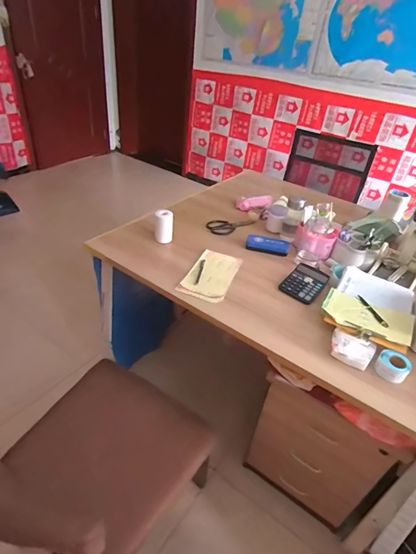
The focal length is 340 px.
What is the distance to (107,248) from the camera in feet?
3.89

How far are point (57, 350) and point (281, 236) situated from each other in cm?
116.6

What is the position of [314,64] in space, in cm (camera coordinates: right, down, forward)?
(74.1, -147.2, 235.2)

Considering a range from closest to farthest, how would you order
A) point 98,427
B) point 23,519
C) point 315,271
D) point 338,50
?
point 23,519 < point 98,427 < point 315,271 < point 338,50

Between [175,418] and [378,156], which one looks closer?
[175,418]

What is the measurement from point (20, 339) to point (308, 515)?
1.43 meters

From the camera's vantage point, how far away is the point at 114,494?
0.85 m

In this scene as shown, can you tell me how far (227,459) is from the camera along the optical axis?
131.8 cm

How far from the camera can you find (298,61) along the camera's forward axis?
2.44 m

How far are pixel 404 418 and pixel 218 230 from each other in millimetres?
854

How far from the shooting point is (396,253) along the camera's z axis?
3.977 ft

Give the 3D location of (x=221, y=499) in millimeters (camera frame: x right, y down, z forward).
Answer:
(48, 801, 1219)

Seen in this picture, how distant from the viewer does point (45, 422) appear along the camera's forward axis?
0.96m

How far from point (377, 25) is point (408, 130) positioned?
64.6 cm

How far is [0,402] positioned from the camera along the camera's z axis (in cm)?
144.6

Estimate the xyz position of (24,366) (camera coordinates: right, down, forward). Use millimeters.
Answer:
(-847, 412, 1566)

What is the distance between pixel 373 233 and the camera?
112.1cm

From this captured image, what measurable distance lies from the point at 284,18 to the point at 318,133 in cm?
78.3

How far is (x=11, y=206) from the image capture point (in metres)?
2.42

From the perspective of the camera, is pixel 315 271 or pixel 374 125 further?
pixel 374 125

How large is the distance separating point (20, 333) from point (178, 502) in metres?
1.06

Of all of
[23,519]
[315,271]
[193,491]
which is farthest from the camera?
[193,491]

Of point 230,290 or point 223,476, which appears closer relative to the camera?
point 230,290
